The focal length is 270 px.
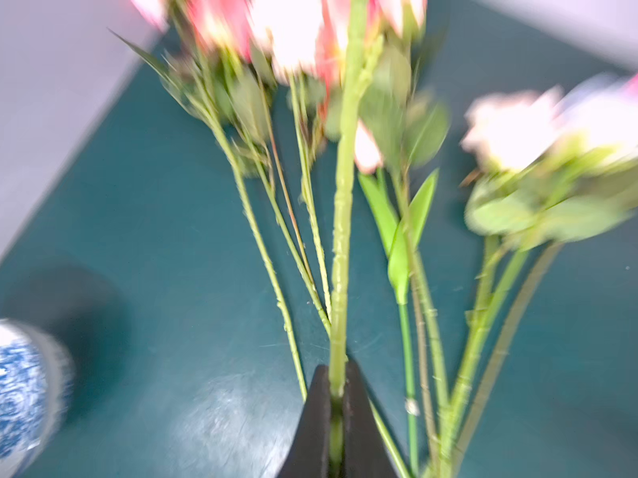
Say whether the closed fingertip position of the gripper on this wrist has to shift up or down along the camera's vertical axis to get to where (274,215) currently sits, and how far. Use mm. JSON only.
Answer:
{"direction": "up", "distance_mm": 70}

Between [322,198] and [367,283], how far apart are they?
0.088 meters

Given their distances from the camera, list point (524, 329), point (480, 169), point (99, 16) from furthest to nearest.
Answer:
point (99, 16), point (480, 169), point (524, 329)

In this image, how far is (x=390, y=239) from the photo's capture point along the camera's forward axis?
24.4 cm

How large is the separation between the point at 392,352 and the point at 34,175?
0.385 m

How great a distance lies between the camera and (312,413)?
72 mm

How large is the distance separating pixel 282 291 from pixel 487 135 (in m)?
0.223

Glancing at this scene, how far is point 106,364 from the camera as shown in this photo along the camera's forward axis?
24.6cm

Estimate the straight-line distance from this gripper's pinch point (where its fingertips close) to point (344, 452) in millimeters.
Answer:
34

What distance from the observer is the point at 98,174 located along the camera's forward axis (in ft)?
0.907

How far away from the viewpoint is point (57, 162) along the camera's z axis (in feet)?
0.926

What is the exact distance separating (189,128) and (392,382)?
303 millimetres

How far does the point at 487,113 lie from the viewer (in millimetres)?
225

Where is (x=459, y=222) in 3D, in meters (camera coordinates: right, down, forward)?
(0.138, -0.016, 0.254)

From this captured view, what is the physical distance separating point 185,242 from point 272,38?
7.62 inches

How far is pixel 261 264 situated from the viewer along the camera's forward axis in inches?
10.02

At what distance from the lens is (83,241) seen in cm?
26.5

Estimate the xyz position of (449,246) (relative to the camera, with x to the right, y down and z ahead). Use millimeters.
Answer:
(125, 7, 250)

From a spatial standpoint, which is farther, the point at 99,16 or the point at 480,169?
the point at 99,16

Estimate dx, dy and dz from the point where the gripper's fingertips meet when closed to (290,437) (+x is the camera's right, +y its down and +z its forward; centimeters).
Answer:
(-2.8, 10.7, 13.3)

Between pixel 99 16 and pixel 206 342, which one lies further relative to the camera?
pixel 99 16

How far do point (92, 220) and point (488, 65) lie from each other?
0.439 metres

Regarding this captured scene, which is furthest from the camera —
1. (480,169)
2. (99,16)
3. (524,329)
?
(99,16)

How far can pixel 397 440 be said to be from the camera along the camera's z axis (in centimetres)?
22.4

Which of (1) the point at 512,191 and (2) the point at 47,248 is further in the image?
(2) the point at 47,248

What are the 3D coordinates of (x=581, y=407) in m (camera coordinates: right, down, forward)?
(0.227, 0.137, 0.224)

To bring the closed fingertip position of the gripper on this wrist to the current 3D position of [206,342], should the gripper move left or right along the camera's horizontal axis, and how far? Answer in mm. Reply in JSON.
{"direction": "left", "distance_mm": 104}
